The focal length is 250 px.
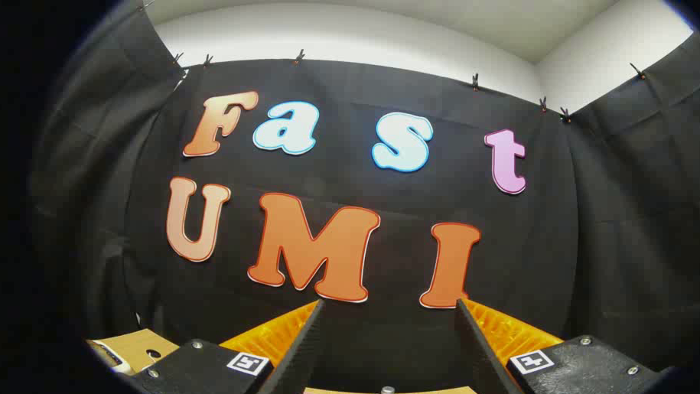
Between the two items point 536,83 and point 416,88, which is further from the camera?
point 536,83

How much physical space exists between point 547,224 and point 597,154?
1.459 ft

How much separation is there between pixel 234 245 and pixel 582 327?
1199 mm

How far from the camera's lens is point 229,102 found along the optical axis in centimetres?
88.0

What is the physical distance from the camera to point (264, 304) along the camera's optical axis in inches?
25.84

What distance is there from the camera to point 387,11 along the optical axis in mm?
1662

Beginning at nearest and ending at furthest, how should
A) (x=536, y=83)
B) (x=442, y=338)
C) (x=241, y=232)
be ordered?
(x=442, y=338), (x=241, y=232), (x=536, y=83)

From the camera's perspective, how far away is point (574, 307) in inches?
20.54

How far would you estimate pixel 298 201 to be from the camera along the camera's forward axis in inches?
28.22

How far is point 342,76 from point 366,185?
0.552 m

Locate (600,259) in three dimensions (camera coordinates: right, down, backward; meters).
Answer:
(0.829, 0.250, -0.497)

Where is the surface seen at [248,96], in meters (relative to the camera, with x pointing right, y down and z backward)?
(-0.427, -0.454, -0.882)

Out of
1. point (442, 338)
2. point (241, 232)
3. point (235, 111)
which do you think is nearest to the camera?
point (442, 338)

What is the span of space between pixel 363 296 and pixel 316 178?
1.326 ft

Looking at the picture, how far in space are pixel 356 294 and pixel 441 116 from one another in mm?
722

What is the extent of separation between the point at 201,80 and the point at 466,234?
1395mm

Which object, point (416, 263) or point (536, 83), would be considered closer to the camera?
point (416, 263)

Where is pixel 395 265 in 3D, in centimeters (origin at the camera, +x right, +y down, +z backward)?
(11.9, 21.3, -64.5)

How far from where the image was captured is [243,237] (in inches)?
28.05

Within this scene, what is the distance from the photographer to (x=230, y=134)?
826 mm

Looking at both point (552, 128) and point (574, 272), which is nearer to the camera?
point (574, 272)

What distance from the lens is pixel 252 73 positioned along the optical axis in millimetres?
948

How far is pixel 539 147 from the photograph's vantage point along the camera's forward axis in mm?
758
